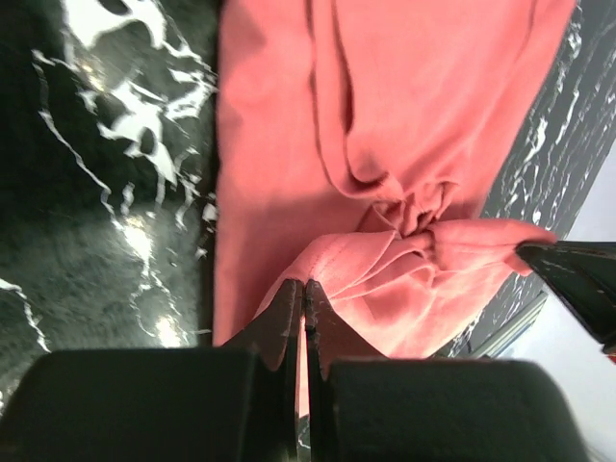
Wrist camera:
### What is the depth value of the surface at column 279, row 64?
~14.3 cm

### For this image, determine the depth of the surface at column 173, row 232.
~15.8 cm

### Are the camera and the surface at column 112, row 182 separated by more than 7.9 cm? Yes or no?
Yes

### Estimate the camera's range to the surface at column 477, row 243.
~27.0 cm

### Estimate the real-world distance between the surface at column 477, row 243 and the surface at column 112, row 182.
~23.7 cm

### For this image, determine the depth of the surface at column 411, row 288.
~24.2 cm

